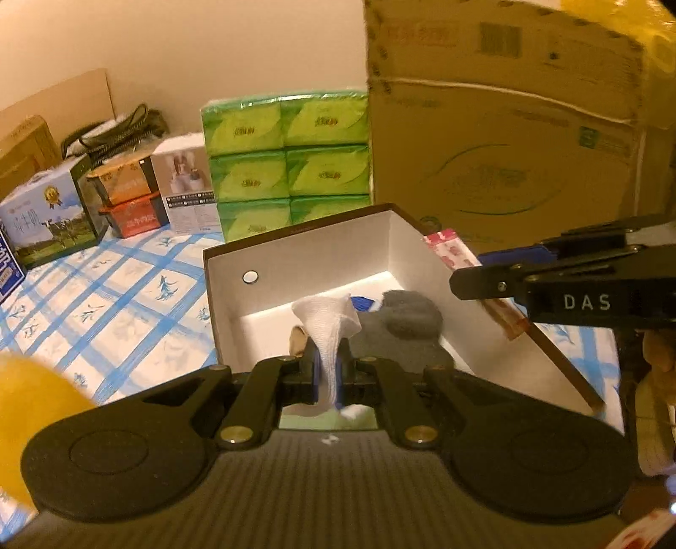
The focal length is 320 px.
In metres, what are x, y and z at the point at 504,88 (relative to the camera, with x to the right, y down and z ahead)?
(0.218, -0.223, 0.303)

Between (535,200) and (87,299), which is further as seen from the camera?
(87,299)

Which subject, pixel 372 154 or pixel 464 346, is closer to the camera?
pixel 464 346

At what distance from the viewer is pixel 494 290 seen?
142mm

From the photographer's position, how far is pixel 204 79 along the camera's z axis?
1.035 m

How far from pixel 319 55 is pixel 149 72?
2.785 ft

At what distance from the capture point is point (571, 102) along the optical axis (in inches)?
10.52

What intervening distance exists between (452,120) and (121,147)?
47.29 inches

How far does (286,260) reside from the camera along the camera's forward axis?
38.4cm

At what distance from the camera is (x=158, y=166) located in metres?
0.502

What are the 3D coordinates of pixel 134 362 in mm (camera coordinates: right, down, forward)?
(-262, 128, 350)

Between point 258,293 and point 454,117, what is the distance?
346 millimetres

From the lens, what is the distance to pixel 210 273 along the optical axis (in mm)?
328

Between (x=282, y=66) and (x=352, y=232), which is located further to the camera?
(x=282, y=66)

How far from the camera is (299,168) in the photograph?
1.571ft

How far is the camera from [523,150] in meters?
0.339

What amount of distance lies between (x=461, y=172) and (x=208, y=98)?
3.650 feet
